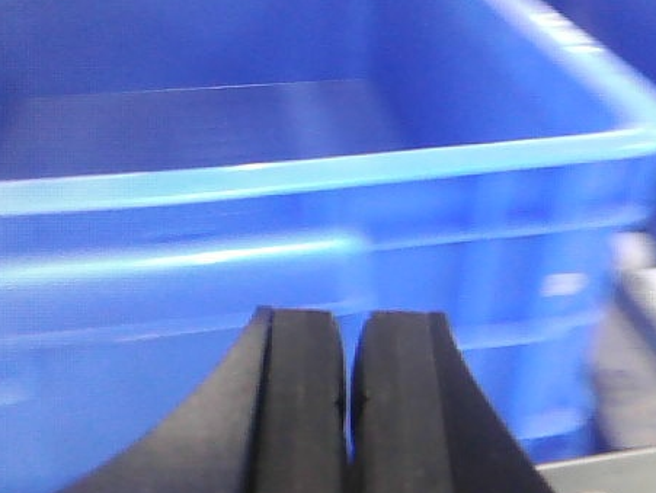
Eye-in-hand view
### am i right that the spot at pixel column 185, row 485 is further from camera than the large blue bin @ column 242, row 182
No.

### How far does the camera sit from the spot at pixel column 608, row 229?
Roughly 243 mm.

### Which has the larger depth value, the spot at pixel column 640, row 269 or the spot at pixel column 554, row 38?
The spot at pixel column 640, row 269.

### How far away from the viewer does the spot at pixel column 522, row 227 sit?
Roughly 231 mm.

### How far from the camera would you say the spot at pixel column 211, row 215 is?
Roughly 199 mm.

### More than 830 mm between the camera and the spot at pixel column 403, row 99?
No.

